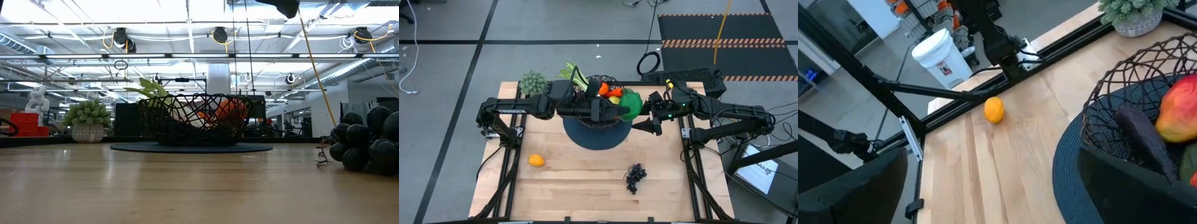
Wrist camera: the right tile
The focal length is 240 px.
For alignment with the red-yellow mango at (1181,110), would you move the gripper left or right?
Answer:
Right.
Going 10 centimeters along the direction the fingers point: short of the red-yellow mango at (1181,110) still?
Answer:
Yes.
